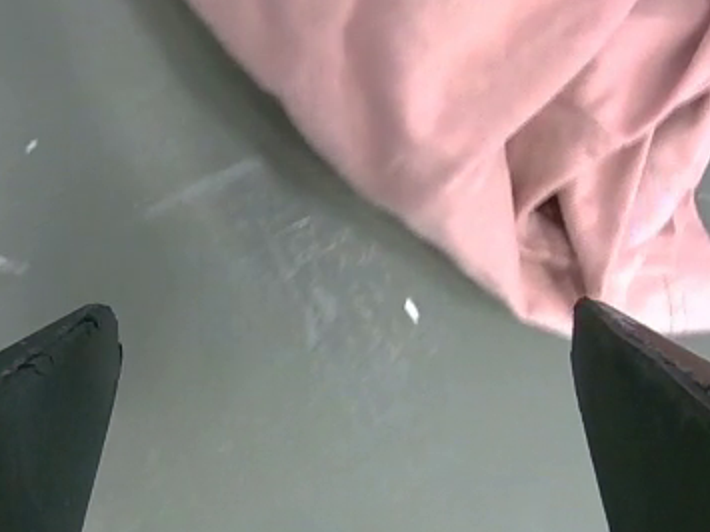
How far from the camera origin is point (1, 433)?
0.328 ft

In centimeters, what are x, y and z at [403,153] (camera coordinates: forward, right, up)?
(19.1, 1.2, 2.8)

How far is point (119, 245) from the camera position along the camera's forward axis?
206mm

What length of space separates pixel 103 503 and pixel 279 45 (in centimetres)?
13.0

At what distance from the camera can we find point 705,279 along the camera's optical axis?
276 mm

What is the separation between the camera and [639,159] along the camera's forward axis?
0.744ft

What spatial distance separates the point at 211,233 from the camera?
217 millimetres

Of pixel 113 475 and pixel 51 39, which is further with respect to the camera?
pixel 113 475

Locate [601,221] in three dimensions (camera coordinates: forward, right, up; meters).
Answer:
(0.236, 0.074, 0.014)

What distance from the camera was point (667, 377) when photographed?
106 millimetres

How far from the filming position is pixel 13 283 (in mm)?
196

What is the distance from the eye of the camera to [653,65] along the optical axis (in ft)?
0.697

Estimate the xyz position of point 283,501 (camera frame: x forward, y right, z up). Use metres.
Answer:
(0.237, -0.022, -0.070)

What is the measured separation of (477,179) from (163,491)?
121mm

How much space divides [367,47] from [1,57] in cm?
9.1

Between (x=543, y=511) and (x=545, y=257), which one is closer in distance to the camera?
(x=545, y=257)

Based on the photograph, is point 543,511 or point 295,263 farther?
point 543,511

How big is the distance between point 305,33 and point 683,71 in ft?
0.349

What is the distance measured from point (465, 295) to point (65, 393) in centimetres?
15.8

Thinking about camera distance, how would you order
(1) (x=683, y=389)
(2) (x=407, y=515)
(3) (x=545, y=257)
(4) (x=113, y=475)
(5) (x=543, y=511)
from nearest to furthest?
1. (1) (x=683, y=389)
2. (4) (x=113, y=475)
3. (3) (x=545, y=257)
4. (2) (x=407, y=515)
5. (5) (x=543, y=511)

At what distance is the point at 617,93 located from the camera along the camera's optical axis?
212 millimetres

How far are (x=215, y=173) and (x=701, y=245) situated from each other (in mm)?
173

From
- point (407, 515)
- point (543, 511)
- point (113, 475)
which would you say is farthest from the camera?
point (543, 511)
